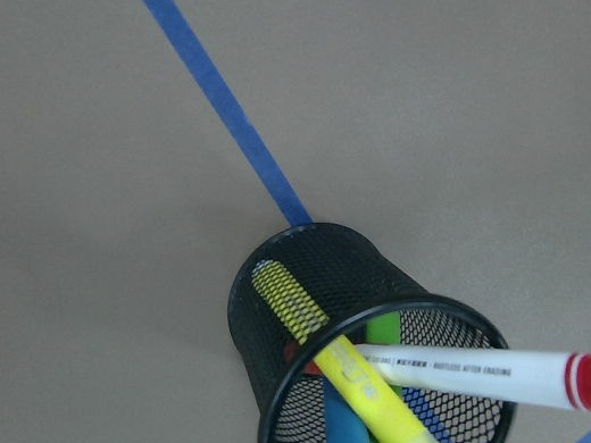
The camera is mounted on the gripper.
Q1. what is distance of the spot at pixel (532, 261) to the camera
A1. 288 mm

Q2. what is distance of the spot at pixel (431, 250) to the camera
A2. 268 mm

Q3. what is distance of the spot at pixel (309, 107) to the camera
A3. 231 mm

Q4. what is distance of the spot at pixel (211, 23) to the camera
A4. 211 mm

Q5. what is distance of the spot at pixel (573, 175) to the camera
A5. 280 mm

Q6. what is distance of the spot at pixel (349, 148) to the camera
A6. 241 mm

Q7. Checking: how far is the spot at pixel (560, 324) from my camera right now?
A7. 305 mm

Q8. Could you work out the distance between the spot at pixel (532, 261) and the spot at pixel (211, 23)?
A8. 209 mm

